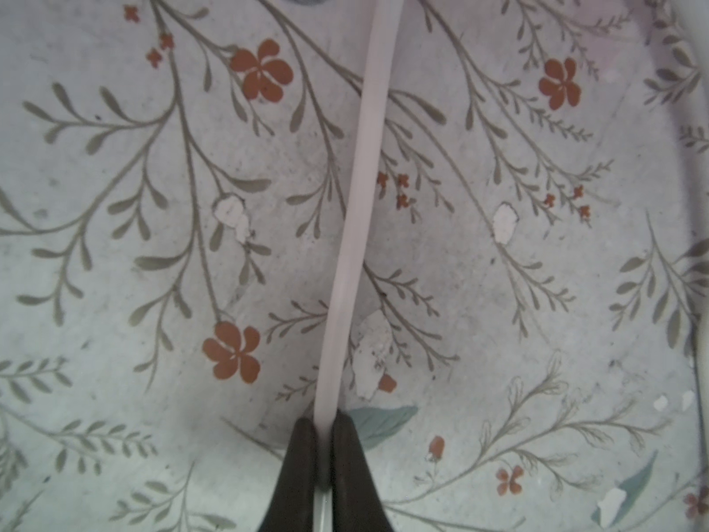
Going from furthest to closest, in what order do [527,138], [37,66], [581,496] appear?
[581,496], [527,138], [37,66]

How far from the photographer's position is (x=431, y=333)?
0.098 metres

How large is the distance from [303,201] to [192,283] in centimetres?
3.9

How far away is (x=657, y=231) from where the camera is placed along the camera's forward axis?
0.353ft

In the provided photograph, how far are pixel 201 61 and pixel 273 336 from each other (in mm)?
73

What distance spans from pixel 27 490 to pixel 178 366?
5.8 cm

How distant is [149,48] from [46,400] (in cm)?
9.6

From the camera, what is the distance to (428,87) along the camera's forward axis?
0.087m

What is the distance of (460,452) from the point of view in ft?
0.350

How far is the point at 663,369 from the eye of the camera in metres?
0.116

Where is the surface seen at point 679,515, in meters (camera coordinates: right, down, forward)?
(0.126, 0.091, 0.128)

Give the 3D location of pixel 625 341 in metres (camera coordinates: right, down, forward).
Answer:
(0.093, 0.025, 0.112)

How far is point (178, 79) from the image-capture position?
0.074m

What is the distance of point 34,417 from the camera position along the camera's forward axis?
7.9 centimetres

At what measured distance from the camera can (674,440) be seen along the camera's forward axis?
12.2 centimetres

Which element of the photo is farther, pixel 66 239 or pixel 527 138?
pixel 527 138

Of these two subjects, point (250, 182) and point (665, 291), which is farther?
point (665, 291)

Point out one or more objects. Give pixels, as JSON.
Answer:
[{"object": "cord", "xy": [353, 230]}]
